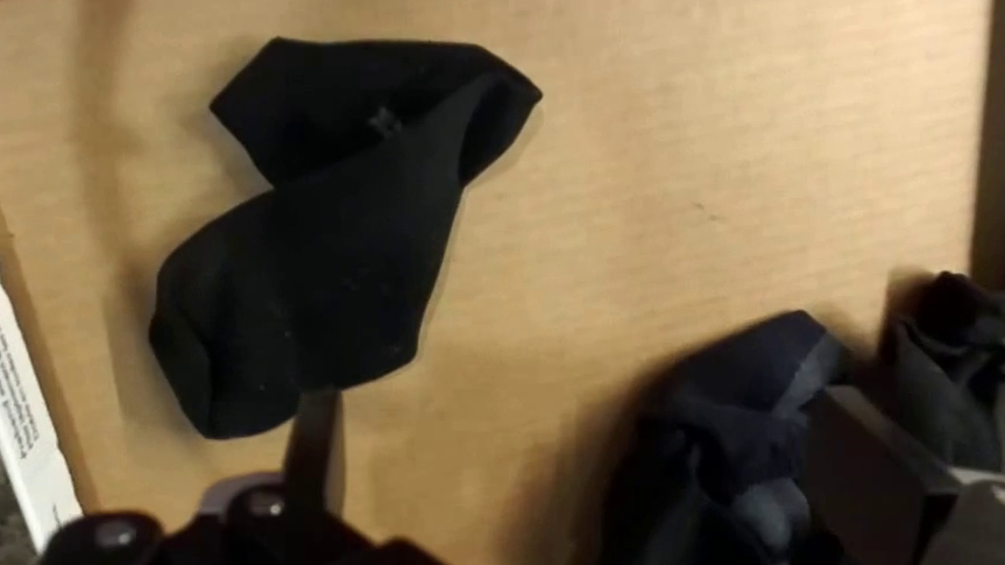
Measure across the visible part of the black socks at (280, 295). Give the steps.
True span ≈ 14.3 cm
Opposite edges: (210, 438), (405, 42)
Apparent span = √((405 − 210)² + (438 − 42)²) = 441 px
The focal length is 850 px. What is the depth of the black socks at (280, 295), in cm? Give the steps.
Distance = focal length × true span ÷ apparent span = 850 × 14.3 ÷ 441 = 27.6 cm
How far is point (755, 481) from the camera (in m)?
0.325
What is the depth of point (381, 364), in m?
0.294
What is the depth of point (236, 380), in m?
0.285
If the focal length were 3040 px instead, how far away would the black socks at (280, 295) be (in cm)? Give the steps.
Distance = focal length × true span ÷ apparent span = 3040 × 14.3 ÷ 441 = 98.6 cm
